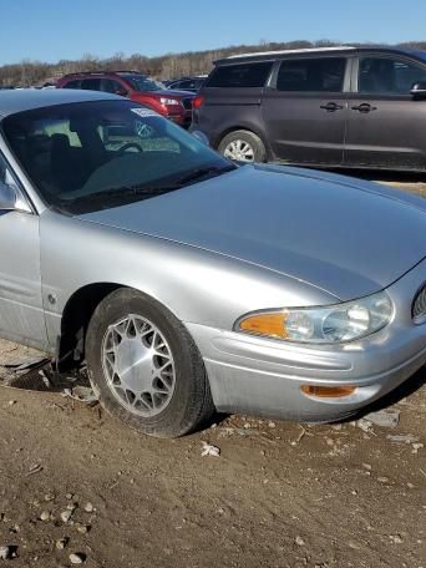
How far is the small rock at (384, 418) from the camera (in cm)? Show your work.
Edges: (363, 417), (399, 419)
True span ~ 17.3 cm
Span in the image = sqrt((399 - 363)**2 + (419 - 417)**2) = 36 px
Focal length ~ 650 px
Depth = focal length * true span / span in the image = 650 * 17.3 / 36 = 312.4 cm
